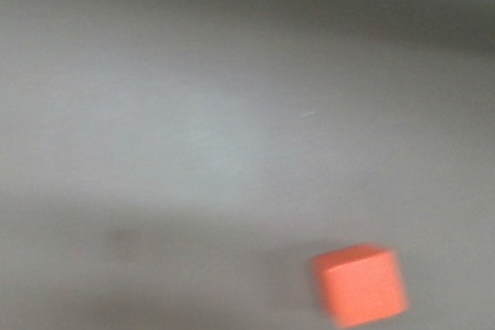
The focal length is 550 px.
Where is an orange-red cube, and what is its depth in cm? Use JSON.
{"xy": [360, 282], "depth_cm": 42.8}
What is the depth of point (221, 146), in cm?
46.8
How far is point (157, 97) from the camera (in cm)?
46.7
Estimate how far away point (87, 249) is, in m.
0.473
